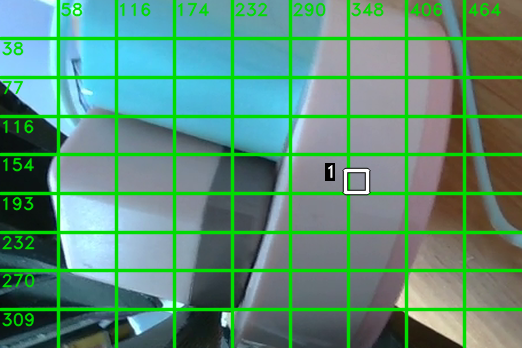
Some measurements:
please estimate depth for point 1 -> 78 mm.
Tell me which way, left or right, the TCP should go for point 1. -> Right.
